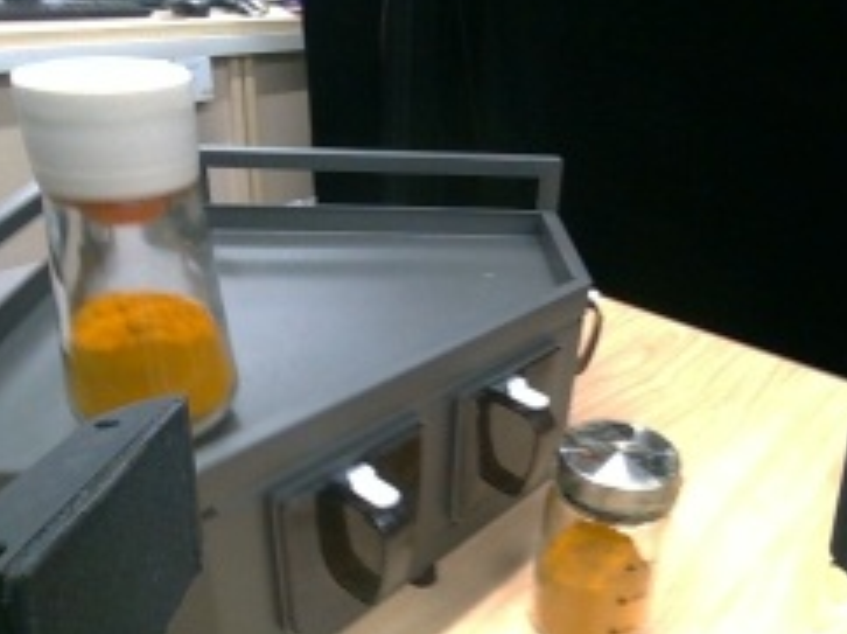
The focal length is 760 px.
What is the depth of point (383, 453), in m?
0.28
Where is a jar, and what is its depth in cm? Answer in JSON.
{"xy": [617, 485], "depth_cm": 28.2}
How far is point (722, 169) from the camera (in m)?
1.19
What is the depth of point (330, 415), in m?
0.26
